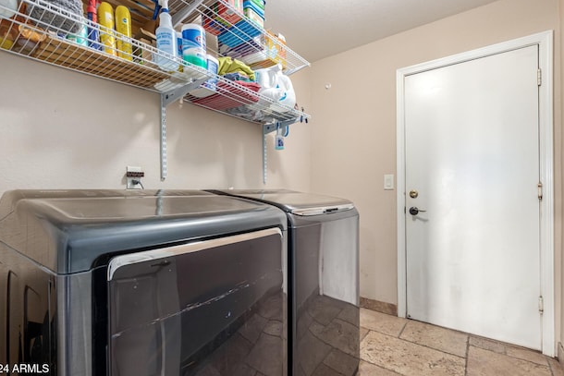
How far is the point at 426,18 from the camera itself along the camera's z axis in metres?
2.10

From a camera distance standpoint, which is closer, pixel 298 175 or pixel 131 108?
pixel 131 108

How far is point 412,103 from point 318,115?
86 centimetres

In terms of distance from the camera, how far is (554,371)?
1635mm

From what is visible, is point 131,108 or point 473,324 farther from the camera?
point 473,324

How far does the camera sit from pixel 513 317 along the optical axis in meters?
1.91

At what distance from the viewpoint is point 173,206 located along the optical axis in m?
0.85

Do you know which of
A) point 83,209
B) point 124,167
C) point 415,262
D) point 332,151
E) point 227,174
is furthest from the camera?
point 332,151

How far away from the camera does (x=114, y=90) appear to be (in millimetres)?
1289

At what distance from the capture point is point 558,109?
174cm

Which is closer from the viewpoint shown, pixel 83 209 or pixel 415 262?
pixel 83 209

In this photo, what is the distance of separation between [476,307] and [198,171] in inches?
86.0

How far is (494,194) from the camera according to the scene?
1961 millimetres

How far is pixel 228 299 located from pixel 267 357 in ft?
1.06

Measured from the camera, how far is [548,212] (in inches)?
70.1

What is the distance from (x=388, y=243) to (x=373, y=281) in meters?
0.37

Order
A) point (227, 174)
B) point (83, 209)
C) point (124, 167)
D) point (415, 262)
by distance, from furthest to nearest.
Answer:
1. point (415, 262)
2. point (227, 174)
3. point (124, 167)
4. point (83, 209)

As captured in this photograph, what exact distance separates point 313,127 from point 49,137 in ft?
7.01

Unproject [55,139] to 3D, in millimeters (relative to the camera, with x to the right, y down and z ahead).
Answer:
(-917, -195, 1113)

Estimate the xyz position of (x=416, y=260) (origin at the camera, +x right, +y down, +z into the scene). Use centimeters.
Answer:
(109, 59, 225)

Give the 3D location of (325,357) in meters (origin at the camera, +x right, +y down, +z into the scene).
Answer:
(0.20, 0.79, 1.29)

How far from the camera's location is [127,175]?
1.32 metres

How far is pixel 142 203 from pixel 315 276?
767mm
